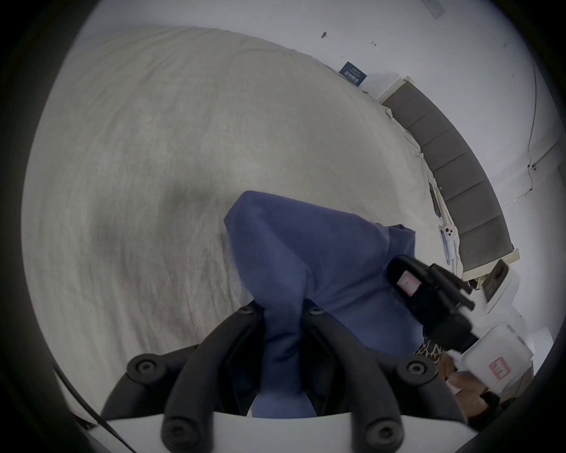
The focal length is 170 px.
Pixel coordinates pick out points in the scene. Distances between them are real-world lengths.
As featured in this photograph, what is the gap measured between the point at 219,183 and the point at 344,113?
369 millimetres

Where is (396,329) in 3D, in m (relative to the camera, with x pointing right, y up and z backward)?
(0.121, -0.111, -0.135)

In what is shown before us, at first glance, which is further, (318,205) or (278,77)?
(278,77)

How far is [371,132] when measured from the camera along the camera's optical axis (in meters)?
0.388

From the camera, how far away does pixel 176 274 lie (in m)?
0.094

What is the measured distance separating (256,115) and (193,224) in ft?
0.519

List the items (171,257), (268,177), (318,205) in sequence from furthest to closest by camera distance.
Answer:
(318,205), (268,177), (171,257)

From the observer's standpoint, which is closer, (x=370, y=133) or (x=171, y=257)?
(x=171, y=257)

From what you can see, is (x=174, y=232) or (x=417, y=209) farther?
(x=417, y=209)

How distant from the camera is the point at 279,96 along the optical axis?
0.744 feet

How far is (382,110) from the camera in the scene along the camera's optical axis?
2.301ft

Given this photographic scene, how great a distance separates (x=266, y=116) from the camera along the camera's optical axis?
0.627 ft

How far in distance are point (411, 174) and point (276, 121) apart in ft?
1.640

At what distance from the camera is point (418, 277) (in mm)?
127

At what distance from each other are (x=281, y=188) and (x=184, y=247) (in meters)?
0.102

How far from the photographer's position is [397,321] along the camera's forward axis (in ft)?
0.459

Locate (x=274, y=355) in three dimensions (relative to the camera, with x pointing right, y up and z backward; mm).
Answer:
(-5, -73, -80)

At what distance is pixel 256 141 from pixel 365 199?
6.81 inches

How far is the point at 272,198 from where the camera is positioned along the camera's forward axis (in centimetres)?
12.3

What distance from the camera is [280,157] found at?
0.576ft

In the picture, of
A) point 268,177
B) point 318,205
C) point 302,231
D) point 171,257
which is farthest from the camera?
point 318,205

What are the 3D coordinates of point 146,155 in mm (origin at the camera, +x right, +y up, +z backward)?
(-114, 59, -106)

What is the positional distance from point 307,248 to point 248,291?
0.054 metres
